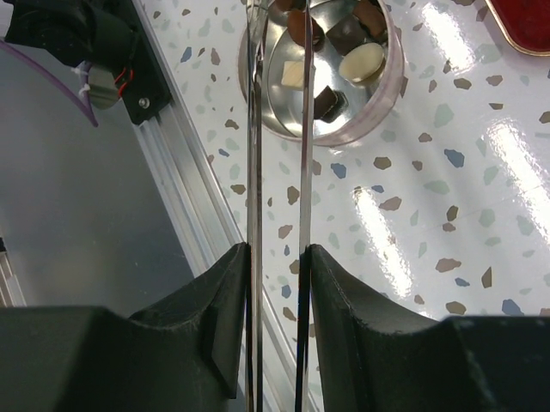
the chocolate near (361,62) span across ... 3.7 centimetres.
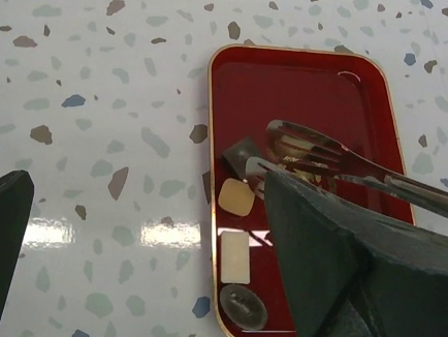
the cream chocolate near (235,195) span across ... 2.8 centimetres.
